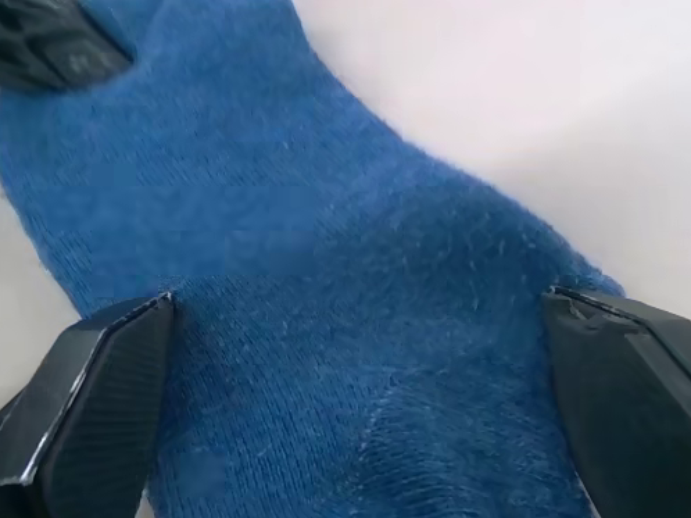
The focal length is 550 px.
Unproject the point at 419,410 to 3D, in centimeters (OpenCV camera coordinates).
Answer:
(1.2, 2.4, 8.9)

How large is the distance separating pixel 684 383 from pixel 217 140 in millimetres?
93

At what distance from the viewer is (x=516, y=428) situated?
9.0 centimetres

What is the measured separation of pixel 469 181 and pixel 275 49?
0.05m

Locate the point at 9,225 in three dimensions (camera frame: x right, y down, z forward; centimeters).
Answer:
(-7.5, -0.7, 11.7)

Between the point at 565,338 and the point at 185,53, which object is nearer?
the point at 565,338

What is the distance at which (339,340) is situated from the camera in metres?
0.10

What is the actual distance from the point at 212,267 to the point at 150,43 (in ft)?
0.20

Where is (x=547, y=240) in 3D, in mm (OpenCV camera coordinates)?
(37, -3, 103)

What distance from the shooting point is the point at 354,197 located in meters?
0.11

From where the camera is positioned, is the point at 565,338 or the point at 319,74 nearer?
the point at 565,338

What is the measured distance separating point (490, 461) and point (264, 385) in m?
0.04

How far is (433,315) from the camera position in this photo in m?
0.10

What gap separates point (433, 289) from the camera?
0.10 m

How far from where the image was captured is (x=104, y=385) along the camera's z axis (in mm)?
68

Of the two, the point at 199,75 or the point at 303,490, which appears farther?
the point at 199,75

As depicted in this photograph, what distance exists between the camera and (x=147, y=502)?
86mm

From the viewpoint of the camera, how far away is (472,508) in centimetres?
8.1

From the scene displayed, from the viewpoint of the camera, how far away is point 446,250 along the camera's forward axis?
101 millimetres

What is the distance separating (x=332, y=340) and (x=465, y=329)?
0.02m

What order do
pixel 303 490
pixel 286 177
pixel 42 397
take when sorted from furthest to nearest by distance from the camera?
pixel 286 177
pixel 303 490
pixel 42 397

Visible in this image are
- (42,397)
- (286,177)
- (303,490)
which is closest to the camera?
(42,397)

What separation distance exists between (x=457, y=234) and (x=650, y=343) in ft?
0.12
